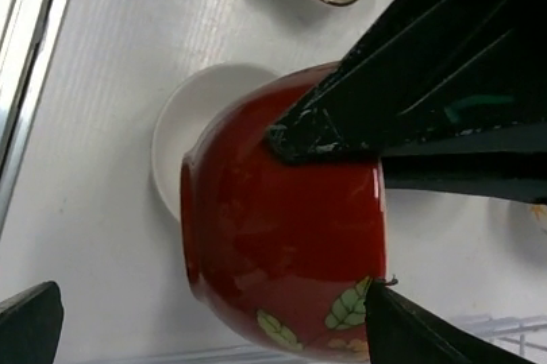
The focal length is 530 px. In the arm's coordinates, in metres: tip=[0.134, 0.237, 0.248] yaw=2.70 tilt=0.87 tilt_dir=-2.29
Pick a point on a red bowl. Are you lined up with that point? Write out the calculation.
Red bowl: at (287, 235)
Spot straight below the gripper: (177, 275)
Gap right in the picture ~ 0.024 m
Gap up in the picture ~ 0.017 m
Picture right, in the arm's axes = (cos(yaw), sin(yaw)) = (cos(2.70), sin(2.70)) = (-0.904, 0.427)
Picture up, in the arm's axes = (-sin(yaw), cos(yaw)) = (-0.427, -0.904)
Move = gap right * picture right + gap up * picture up = 0.024 * (-0.904, 0.427) + 0.017 * (-0.427, -0.904) = (-0.029, -0.005) m
New position = tip + move = (0.134, 0.237) + (-0.029, -0.005) = (0.105, 0.232) m
Length of the move = sqrt((-0.029)**2 + (-0.005)**2) = 0.029 m
Lined up (within 0.02 m)? 0.029 >= 0.02, so no
